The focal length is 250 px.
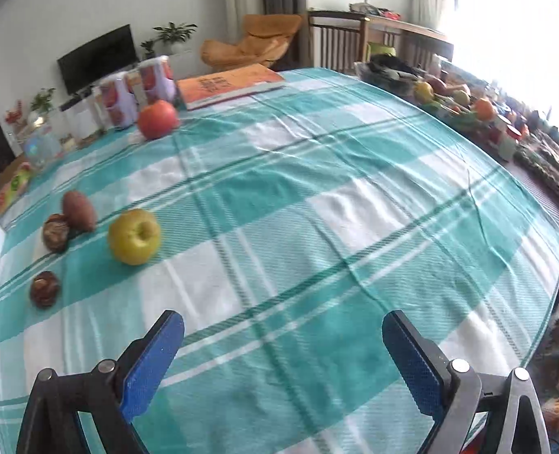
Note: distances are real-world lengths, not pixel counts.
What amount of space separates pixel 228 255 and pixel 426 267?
0.164m

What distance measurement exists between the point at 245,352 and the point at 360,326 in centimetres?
7.9

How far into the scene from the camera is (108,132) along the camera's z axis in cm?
41.0

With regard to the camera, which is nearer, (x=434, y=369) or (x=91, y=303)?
(x=434, y=369)

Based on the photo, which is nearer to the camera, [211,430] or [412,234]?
[211,430]

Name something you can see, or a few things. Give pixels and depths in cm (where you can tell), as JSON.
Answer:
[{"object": "sweet potato", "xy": [79, 211], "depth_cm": 21.4}, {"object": "red apple", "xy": [158, 119], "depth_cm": 33.0}, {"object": "fruit bowl", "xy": [440, 97], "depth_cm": 52.8}, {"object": "brown fruits", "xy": [45, 288]}, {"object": "yellow apple", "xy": [134, 237], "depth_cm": 17.3}]

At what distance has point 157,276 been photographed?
0.188 metres

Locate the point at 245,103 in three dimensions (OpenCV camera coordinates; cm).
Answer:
(-5.9, -21.9, 40.3)

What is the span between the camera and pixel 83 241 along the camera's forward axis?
21.7 centimetres

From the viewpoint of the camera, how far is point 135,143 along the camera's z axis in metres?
0.352

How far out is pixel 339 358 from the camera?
14.2 centimetres

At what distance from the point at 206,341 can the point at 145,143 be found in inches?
12.86

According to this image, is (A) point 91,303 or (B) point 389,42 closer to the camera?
(A) point 91,303

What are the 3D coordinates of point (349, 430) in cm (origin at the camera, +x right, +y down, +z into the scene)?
(4.2, 12.1, 10.9)

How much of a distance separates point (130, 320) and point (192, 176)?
170 millimetres

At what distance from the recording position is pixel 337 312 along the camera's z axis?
0.535ft

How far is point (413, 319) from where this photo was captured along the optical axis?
15.4 cm

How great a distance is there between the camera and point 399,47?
2.240 meters
